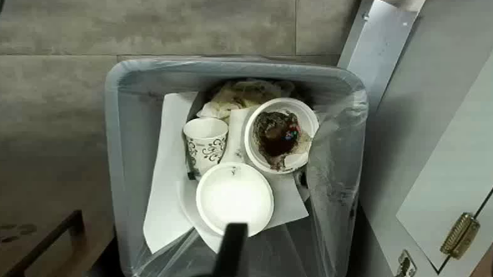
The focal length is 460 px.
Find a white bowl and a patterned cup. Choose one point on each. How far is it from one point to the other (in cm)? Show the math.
White bowl: pixel (235, 192), depth ≈ 93.0 cm
Patterned cup: pixel (204, 129), depth ≈ 90.7 cm
Gap in the image plane ≈ 13.7 cm
Depth gap = 93.0 - 90.7 = 2.3 cm
Distance = √(gap in the image plane² + depth gap²) = √(13.7² + 2.3²) = 13.9 cm
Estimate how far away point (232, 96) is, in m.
0.902
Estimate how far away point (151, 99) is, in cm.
75.6
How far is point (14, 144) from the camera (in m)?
1.253
